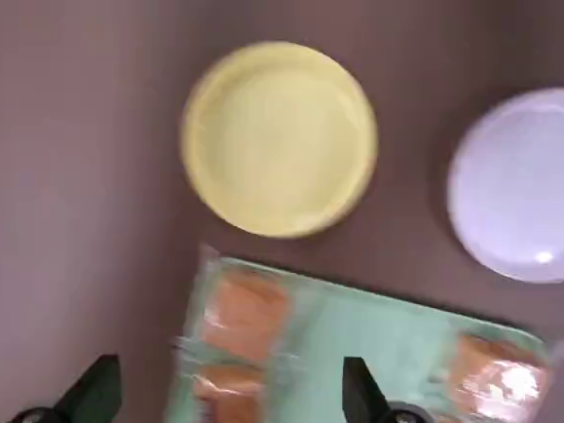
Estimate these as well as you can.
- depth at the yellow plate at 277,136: 15.2in
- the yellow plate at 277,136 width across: 7.8in
